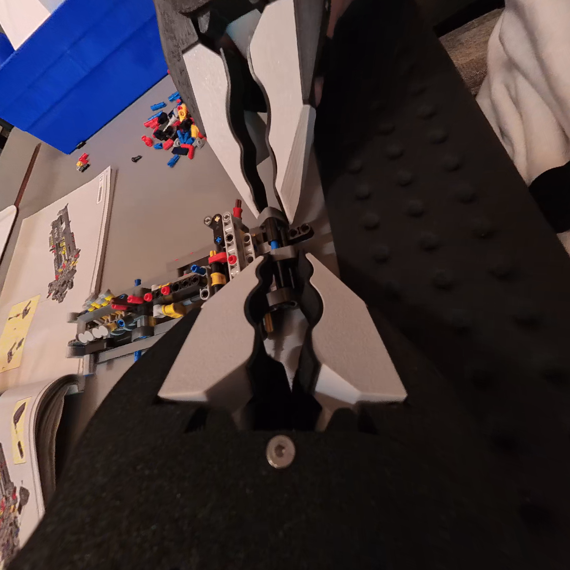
(1) Estimate how far from the lens the blue box at (77, 77) is.
Solution: 31.2 cm.
(2) So how far away from us is the open instruction booklet at (61, 246) in this picture?
Solution: 30.1 cm.
(3) Assess if pixel (32, 331) is at a larger distance from the camera than pixel (45, 457). True or false?
Solution: True.
(4) Let me know whether pixel (116, 186) is farther from the camera than 20 cm. True or false?
Solution: True.
(5) Does pixel (14, 537) sit beyond the 36 cm mark from the camera? True or false?
Solution: False.
